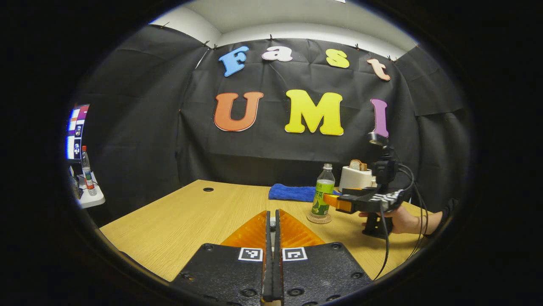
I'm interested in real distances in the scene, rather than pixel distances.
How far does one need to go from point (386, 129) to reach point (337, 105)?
1.212ft

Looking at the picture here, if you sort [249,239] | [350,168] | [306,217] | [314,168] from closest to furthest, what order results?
[249,239], [306,217], [350,168], [314,168]

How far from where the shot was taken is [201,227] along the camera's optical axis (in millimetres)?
285

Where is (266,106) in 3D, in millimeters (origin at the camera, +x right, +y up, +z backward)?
(-35, 329, -736)

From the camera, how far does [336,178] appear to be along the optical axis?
27.18 inches

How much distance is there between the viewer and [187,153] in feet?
2.501

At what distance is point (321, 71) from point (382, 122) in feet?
1.754

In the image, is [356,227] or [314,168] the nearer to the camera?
[356,227]

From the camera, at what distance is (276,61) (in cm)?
71.5

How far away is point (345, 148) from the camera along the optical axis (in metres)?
0.671

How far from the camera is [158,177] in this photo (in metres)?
0.591

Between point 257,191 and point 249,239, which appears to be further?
point 257,191

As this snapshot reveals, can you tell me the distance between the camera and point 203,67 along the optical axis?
0.744 metres

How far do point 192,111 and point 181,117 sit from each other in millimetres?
98

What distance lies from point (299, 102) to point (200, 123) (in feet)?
2.030

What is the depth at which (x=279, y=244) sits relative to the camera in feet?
0.262

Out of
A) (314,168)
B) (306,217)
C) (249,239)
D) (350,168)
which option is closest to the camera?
(249,239)

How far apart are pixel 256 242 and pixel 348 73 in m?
1.061

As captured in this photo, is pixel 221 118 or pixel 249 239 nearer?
pixel 249 239

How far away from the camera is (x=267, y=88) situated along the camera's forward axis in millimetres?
738

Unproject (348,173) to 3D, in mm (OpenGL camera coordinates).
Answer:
(362, -93, -563)

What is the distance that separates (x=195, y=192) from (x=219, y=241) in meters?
0.373

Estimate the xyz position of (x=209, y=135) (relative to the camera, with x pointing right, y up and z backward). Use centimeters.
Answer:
(-37.6, 14.0, -74.8)
